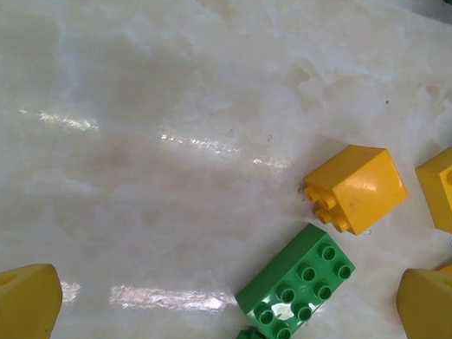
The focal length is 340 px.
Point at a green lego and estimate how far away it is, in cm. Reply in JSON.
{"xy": [280, 299], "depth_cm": 18.2}
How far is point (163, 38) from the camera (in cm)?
17.4
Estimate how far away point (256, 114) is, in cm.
19.1
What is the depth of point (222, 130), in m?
0.187
